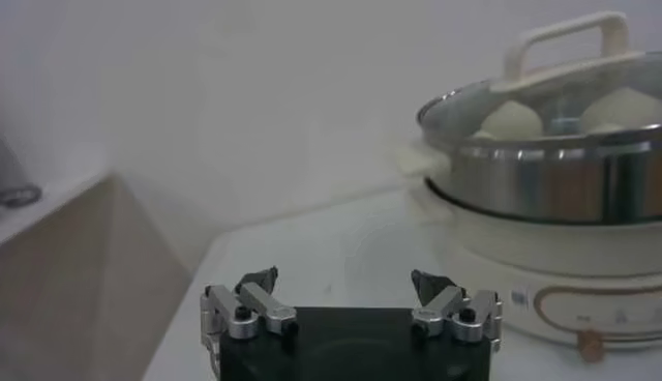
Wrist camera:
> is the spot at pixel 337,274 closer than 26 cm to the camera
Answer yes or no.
No
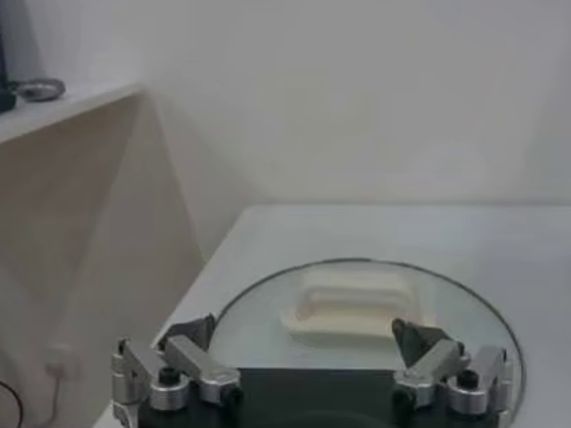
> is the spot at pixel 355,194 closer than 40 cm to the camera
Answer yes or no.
No
